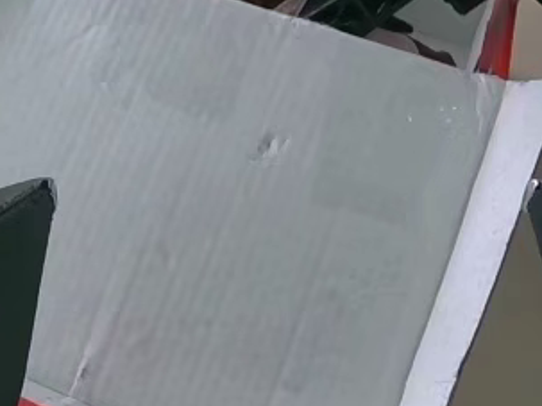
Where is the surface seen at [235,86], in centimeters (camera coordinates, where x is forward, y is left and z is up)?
(23.0, 1.2, 3.8)

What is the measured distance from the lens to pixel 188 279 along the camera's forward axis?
22.1 centimetres

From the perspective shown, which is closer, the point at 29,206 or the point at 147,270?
the point at 29,206

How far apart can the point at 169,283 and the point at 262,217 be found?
0.04 m

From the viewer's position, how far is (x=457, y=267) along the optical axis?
210 mm

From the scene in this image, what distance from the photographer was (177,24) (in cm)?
23.5

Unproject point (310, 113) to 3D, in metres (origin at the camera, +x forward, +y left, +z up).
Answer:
(0.227, -0.012, 0.029)

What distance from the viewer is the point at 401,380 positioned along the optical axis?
0.21 meters

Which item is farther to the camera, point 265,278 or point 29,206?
point 265,278

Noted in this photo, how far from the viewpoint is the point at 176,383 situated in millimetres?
218

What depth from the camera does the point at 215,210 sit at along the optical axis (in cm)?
22.4

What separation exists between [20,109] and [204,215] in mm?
74

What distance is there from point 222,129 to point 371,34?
0.08 meters

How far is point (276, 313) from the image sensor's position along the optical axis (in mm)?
219

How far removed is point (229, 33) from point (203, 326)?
9.7 centimetres

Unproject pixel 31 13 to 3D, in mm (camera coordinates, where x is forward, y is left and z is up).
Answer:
(239, 84, 66)

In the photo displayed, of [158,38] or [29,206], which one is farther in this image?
[158,38]

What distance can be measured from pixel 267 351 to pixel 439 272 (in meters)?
0.06

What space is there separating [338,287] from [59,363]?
0.09m

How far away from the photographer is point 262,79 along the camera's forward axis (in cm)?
23.0

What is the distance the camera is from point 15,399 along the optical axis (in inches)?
3.40
